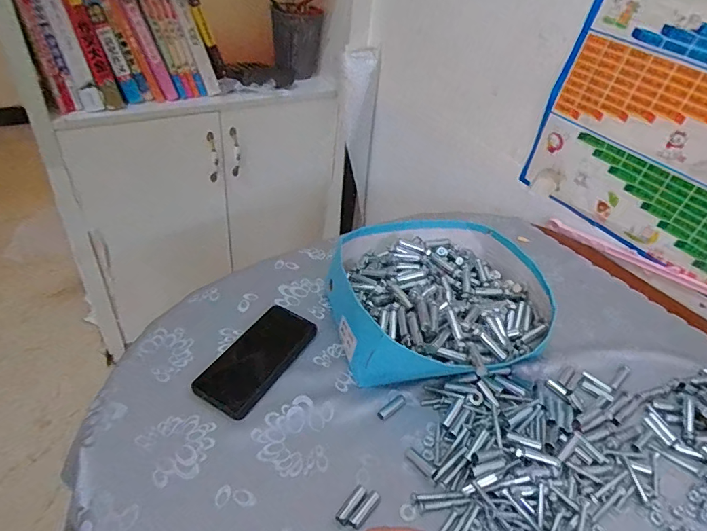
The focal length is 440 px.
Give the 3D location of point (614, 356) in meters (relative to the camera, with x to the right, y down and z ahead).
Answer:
(0.374, 0.131, 0.634)

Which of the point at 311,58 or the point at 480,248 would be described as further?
the point at 311,58

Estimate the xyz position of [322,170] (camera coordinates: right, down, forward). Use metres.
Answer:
(-0.096, -0.294, 1.375)

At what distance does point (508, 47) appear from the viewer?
917 mm

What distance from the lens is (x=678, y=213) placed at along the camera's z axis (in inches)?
28.55

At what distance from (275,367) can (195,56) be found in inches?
35.08

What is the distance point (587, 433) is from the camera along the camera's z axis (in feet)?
1.74

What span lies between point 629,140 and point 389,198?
689 mm

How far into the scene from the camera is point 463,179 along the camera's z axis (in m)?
1.13

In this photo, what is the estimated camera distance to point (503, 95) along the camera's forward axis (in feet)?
3.16

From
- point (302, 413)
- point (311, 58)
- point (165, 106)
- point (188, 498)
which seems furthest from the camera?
point (311, 58)

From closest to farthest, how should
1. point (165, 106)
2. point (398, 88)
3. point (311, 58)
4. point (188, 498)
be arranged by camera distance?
1. point (188, 498)
2. point (165, 106)
3. point (398, 88)
4. point (311, 58)

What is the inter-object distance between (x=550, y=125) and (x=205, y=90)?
860mm

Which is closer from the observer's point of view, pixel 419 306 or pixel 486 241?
pixel 419 306

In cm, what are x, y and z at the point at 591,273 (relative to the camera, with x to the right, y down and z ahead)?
(42.4, 1.5, 78.8)

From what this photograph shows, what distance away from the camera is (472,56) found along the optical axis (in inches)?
39.75

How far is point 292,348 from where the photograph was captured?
1.944ft

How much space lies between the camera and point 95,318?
1.46m

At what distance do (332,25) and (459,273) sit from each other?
0.92 metres

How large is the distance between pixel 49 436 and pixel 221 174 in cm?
86.8

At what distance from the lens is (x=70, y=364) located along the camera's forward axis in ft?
4.53

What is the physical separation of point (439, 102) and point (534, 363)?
0.76 metres

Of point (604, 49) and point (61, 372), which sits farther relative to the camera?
point (61, 372)
